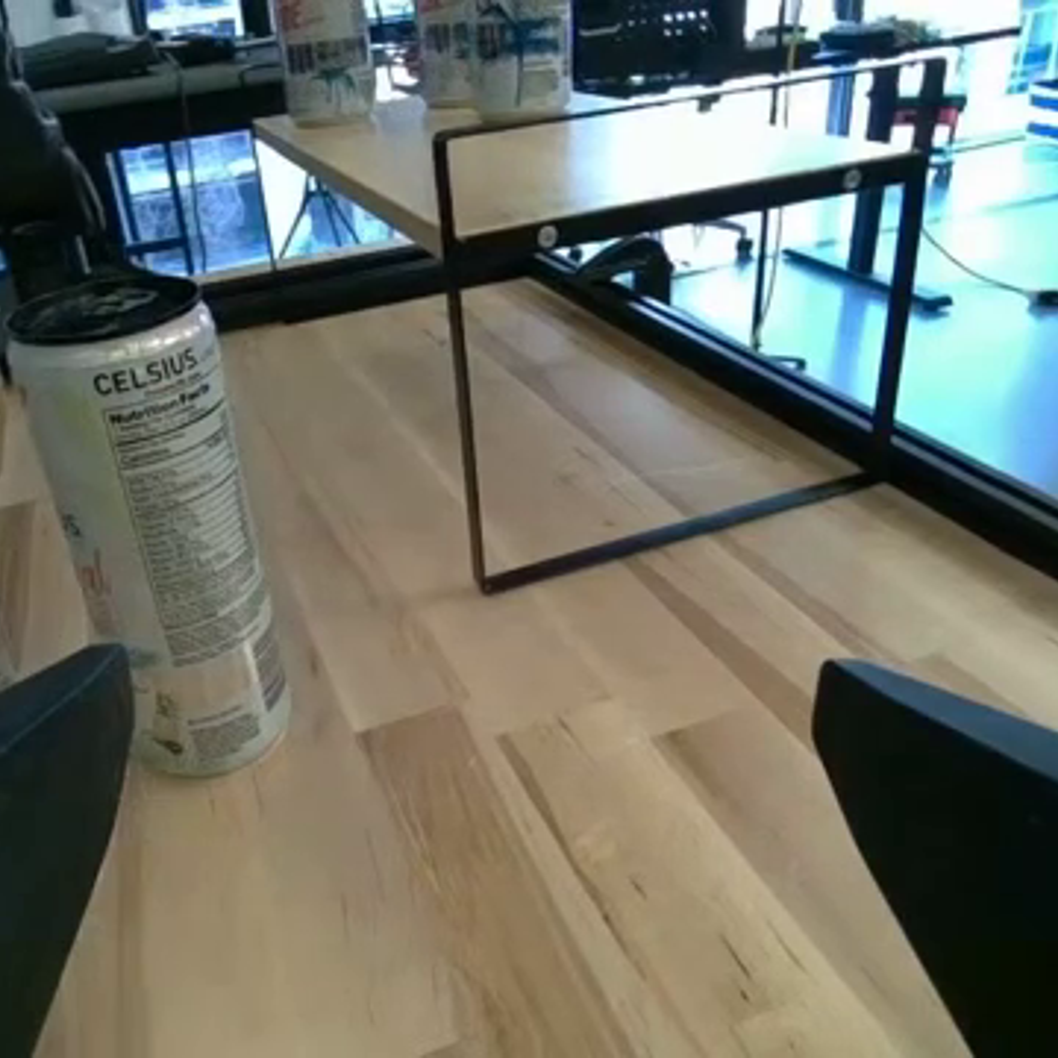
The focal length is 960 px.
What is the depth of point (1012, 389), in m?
2.447
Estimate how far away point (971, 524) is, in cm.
40.0
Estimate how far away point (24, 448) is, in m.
0.579
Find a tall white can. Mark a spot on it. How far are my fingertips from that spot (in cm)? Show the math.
Where the fingertips would meet: pixel (497, 696), depth ≈ 10.9 cm
Tall white can: pixel (324, 69), depth ≈ 58.3 cm
Ahead = object depth − fingertip depth = 58.3 − 10.9 = 47.4 cm
Right of the fingertips ≈ -6.0 cm
Down from the fingertips ≈ -30.3 cm
Distance = √(ahead² + right² + down²) = √(47.4² + (-6.0)² + (-30.3)²) = 56.6 cm
